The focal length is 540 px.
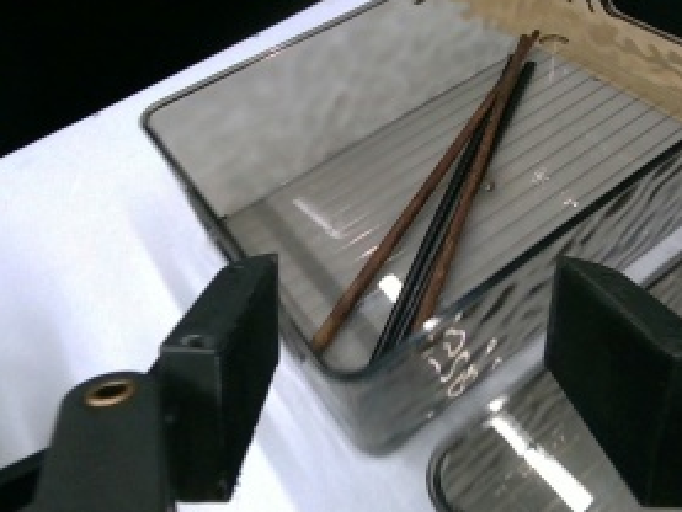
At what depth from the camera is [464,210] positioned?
25.8 centimetres

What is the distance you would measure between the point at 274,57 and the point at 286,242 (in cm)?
8.8

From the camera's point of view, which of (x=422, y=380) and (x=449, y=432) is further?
(x=449, y=432)

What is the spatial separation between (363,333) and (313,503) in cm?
7.1

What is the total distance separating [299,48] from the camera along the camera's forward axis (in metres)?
0.248

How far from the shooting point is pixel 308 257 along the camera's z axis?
26.3 centimetres

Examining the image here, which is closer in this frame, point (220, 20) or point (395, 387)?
point (395, 387)

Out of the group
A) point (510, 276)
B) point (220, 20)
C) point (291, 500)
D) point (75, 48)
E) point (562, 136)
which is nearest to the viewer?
point (510, 276)

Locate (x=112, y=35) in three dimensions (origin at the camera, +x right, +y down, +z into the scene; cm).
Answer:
(-16.7, -16.2, 39.7)

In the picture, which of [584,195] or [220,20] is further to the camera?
[220,20]

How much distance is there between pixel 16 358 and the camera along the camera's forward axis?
0.838 ft

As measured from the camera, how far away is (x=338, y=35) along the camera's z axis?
0.840ft

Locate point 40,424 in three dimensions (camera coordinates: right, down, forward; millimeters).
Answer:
(-128, 72, 233)

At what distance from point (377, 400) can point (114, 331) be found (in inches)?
6.06

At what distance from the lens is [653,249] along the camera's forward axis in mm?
235

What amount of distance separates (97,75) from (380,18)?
241 mm

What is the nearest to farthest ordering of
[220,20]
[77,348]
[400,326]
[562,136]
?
1. [400,326]
2. [77,348]
3. [562,136]
4. [220,20]

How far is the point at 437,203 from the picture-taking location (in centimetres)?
27.0

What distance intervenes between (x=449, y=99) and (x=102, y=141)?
0.717 feet

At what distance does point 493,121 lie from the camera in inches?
11.22

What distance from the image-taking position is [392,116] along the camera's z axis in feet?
1.007

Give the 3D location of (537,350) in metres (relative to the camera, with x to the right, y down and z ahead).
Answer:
(0.081, 0.039, 0.216)

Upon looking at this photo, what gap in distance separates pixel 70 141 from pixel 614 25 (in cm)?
34.0
